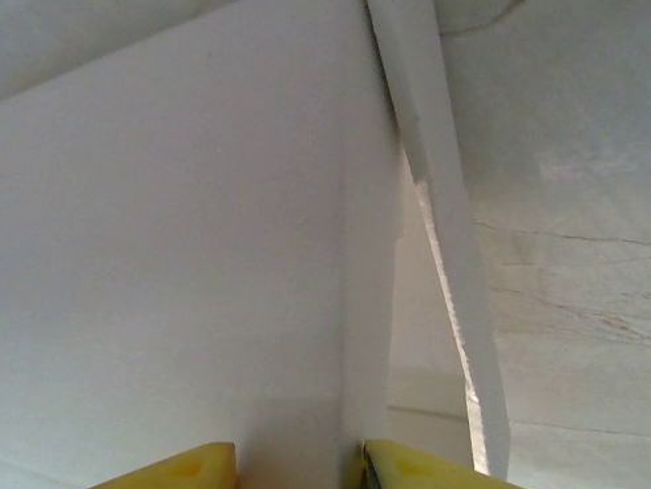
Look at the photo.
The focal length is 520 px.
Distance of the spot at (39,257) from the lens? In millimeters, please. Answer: Roughly 137 millimeters
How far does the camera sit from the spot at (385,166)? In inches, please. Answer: Roughly 4.4 inches
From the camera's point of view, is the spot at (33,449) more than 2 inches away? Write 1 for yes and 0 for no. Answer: 1
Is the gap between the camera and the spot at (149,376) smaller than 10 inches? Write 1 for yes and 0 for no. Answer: 1
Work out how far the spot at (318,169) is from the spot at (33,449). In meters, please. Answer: Roughly 0.104 meters
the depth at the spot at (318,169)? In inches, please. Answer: Roughly 3.8 inches
